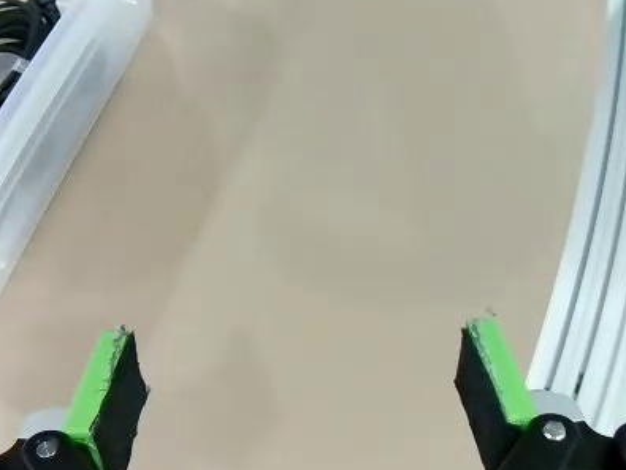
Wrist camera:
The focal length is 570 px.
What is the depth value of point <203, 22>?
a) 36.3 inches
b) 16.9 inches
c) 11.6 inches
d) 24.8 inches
b

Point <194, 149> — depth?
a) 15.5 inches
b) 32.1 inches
a

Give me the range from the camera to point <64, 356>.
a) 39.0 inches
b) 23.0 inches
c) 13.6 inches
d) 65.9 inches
c

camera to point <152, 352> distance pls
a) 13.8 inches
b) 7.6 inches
a

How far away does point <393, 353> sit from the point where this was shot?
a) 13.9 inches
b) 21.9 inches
a

